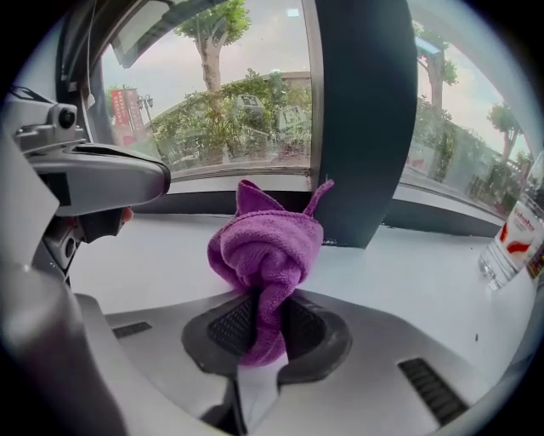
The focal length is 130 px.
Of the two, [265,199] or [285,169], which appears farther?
[285,169]

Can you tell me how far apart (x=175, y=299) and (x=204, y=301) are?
0.318 feet

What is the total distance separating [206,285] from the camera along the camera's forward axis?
0.132 meters

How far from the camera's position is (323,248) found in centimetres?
15.5

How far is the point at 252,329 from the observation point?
0.274ft

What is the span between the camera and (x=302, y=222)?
0.334ft

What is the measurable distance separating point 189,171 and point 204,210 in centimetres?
14.7

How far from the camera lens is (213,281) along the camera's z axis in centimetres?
13.6

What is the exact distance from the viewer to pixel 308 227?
0.336ft

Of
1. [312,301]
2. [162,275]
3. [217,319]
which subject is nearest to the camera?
[217,319]

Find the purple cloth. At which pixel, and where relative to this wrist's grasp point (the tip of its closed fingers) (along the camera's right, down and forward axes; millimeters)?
(264, 248), offset (3, -35, -22)

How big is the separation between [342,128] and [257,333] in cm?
17.0

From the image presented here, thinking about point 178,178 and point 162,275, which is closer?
point 162,275

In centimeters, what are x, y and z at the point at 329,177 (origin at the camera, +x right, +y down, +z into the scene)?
(5.0, -3.8, 10.3)

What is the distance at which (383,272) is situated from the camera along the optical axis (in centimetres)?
11.8

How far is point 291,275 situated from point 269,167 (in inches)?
8.30

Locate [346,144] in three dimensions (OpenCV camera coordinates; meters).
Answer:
(0.058, -0.059, 0.082)

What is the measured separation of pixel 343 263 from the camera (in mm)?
136
